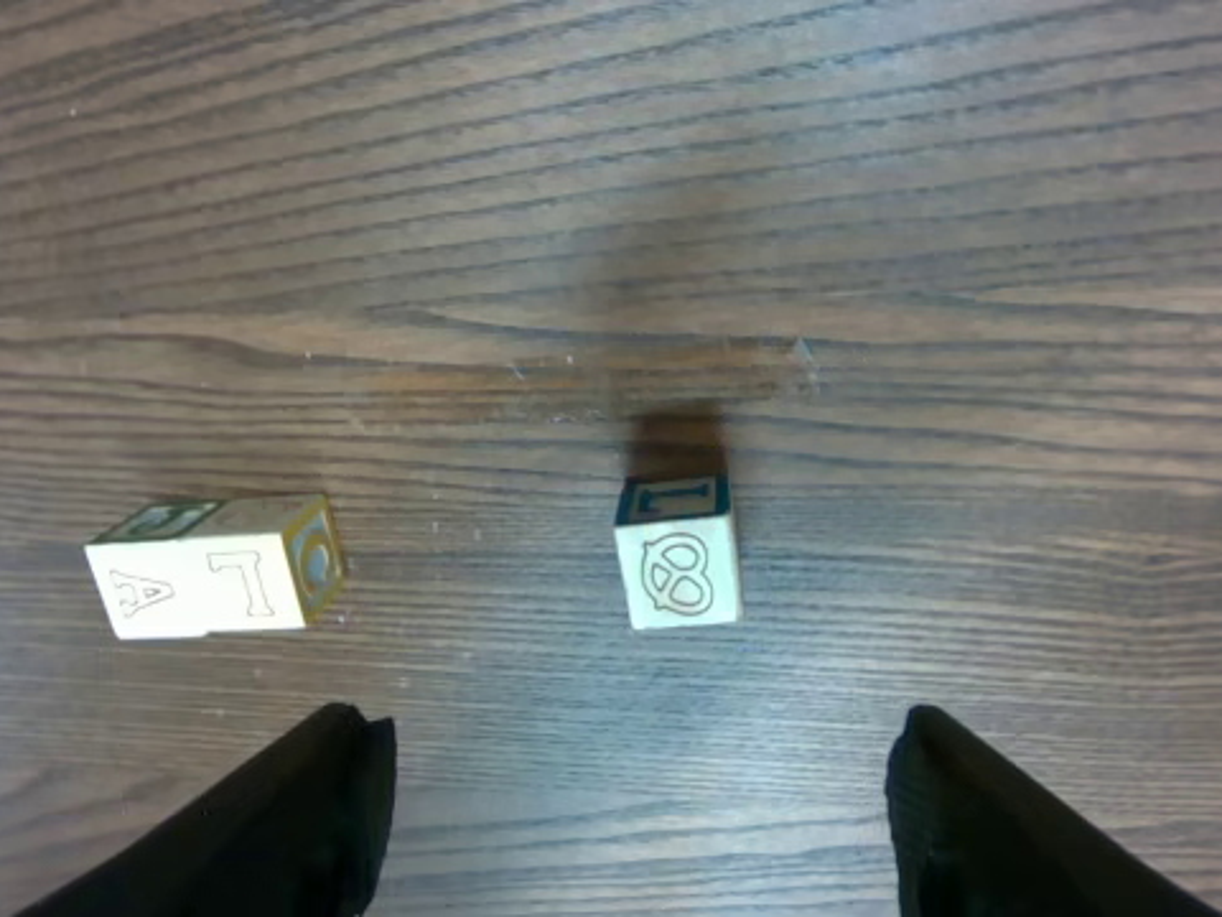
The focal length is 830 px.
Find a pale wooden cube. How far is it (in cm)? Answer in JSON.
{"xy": [210, 564], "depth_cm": 22.5}
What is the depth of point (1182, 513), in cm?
21.9
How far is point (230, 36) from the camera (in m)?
0.206
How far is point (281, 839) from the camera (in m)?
0.070
